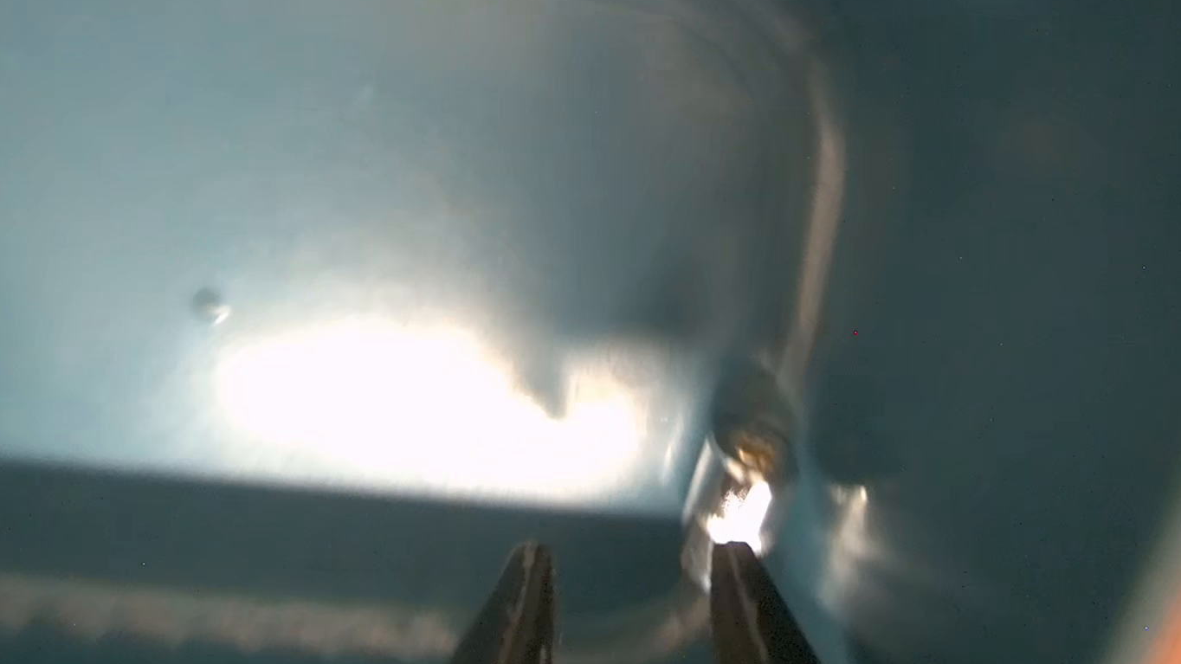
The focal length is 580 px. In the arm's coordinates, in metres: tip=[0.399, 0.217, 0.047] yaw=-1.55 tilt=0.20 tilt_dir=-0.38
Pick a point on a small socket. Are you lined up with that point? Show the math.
Small socket: at (748, 440)
Where the gripper would land: (637, 473)
Error right in the image ≈ 0.022 m
Error up in the image ≈ 0.010 m
Image right, in the arm's axes = (cos(yaw), sin(yaw)) = (cos(-1.55), sin(-1.55)) = (0.021, -1.000)
Image up, in the arm's axes = (-sin(yaw), cos(yaw)) = (1.000, 0.021)
Move = error right × image right + error up × image up = 0.022 × (0.021, -1.000) + 0.010 × (1.000, 0.021) = (0.010, -0.022) m
New position = tip + move = (0.399, 0.217) + (0.010, -0.022) = (0.409, 0.195) m
Distance to move = √(0.010² + (-0.022)²) = 0.024 m
Lined up (within 0.02 m)? 0.024 ≥ 0.02, so no
